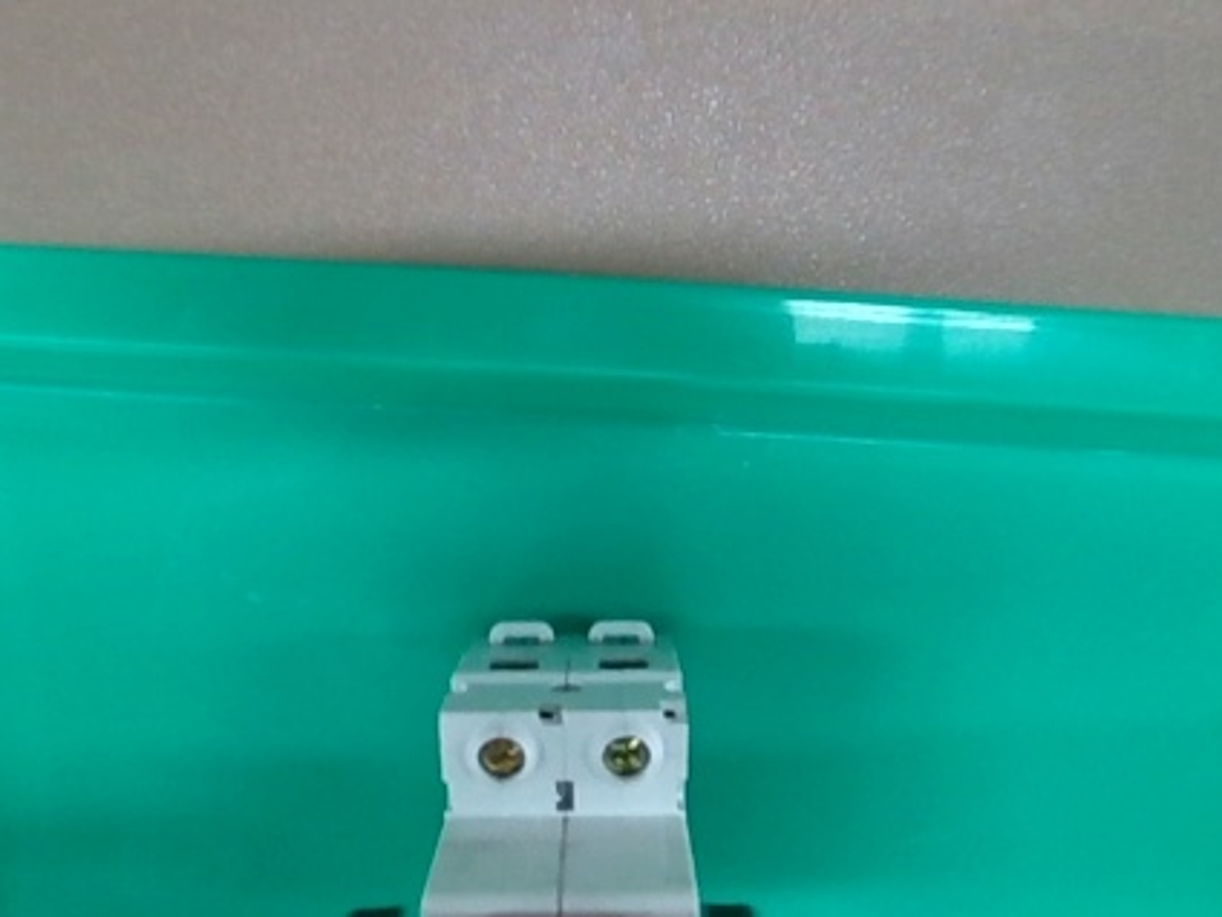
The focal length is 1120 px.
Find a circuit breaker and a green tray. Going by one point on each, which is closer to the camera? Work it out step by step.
Circuit breaker: at (563, 898), depth ≈ 14.4 cm
Green tray: at (1108, 638), depth ≈ 20.1 cm
Depths: 14.4 < 20.1
Closer to the camera: circuit breaker
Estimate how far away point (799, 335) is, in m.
0.161
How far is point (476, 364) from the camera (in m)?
0.163
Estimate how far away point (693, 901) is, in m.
0.143
